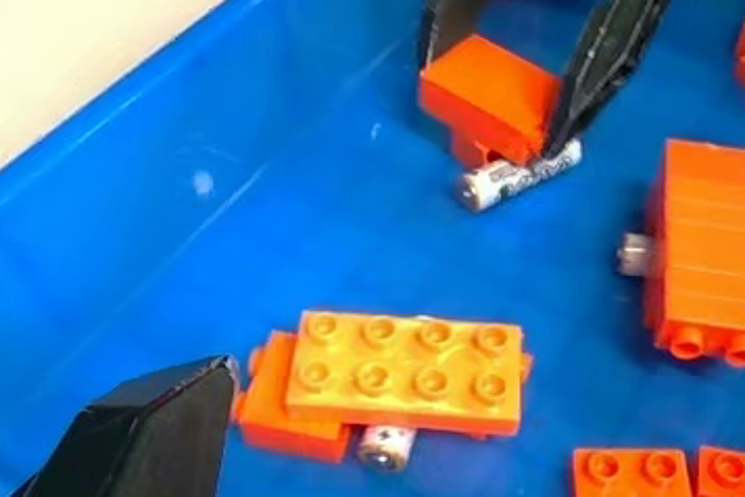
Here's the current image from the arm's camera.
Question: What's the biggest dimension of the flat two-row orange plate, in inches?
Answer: 2.3

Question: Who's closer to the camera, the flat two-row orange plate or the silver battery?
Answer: flat two-row orange plate

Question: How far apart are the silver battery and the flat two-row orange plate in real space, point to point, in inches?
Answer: 3.7

